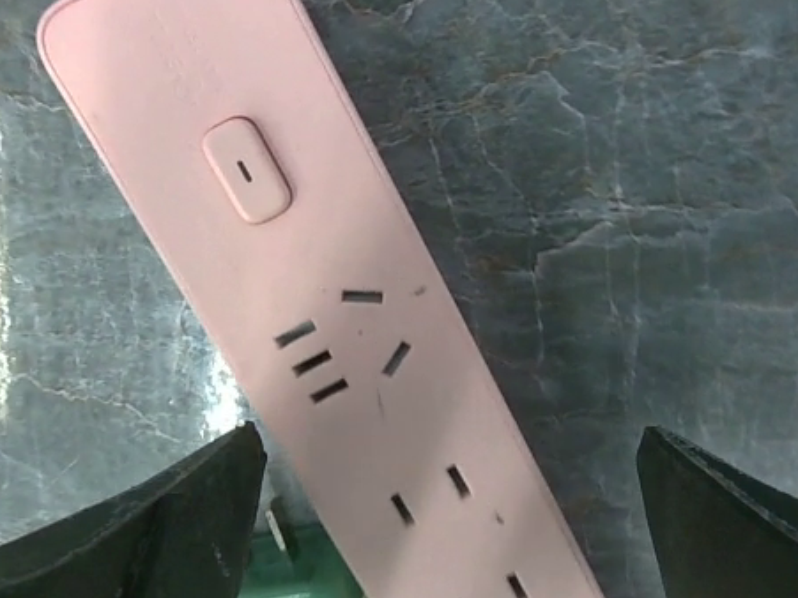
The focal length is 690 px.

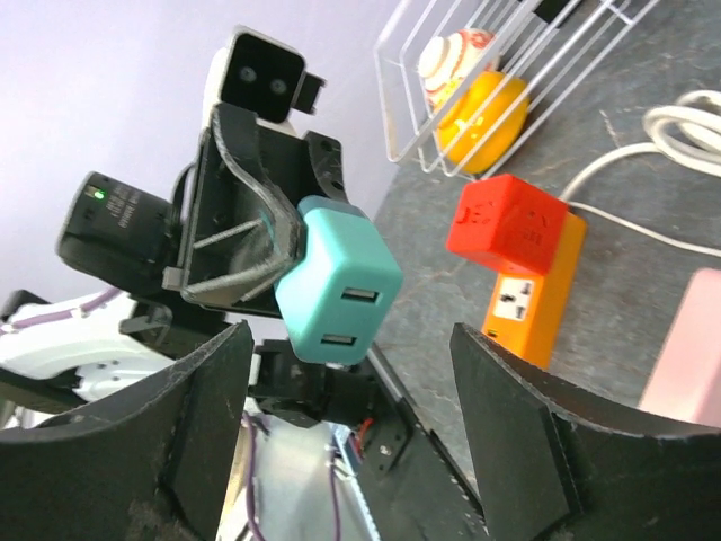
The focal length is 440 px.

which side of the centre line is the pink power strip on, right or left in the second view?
Right.

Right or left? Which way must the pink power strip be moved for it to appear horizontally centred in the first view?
Right.

